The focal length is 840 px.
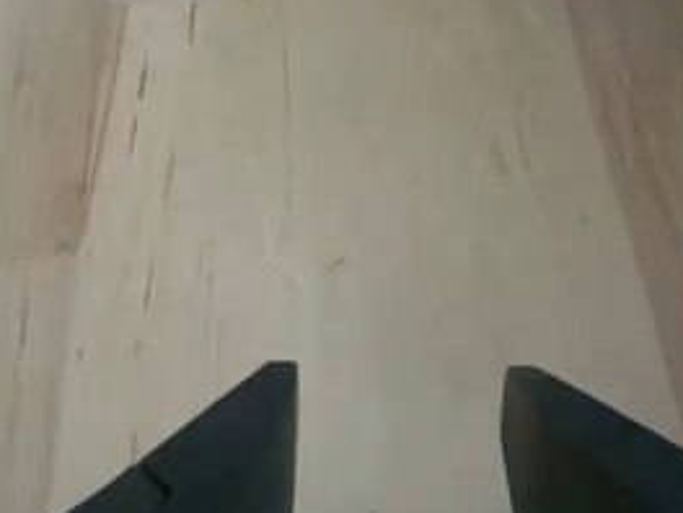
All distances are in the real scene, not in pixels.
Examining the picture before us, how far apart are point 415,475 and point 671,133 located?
97mm

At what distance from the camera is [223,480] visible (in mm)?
71

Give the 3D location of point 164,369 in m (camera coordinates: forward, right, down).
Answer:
(0.151, -0.032, 0.020)

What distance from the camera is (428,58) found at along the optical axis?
19.5 centimetres

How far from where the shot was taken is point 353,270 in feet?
0.54

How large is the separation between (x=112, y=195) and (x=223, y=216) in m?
0.02

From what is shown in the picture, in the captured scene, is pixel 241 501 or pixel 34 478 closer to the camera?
pixel 241 501

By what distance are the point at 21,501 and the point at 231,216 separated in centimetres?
6.5

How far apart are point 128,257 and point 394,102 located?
0.07m

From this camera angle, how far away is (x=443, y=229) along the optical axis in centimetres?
16.9

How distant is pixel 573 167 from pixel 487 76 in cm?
3.1

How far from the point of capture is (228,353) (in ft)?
0.50

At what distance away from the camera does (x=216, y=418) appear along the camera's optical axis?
86mm

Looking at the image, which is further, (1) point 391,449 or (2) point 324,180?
(2) point 324,180

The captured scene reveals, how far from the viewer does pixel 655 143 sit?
0.598 feet

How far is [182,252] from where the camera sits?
16.5cm

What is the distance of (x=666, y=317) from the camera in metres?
0.16

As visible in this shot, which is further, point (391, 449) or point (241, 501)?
point (391, 449)

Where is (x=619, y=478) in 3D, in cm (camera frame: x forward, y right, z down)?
(7.4, 2.4, 1.9)

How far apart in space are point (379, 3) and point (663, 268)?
0.09 metres

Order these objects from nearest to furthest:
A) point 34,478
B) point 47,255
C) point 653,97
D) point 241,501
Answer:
1. point 241,501
2. point 34,478
3. point 47,255
4. point 653,97

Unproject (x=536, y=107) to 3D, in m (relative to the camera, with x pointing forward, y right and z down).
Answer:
(0.187, 0.043, -0.033)

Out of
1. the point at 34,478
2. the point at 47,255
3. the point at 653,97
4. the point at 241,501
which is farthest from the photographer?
the point at 653,97
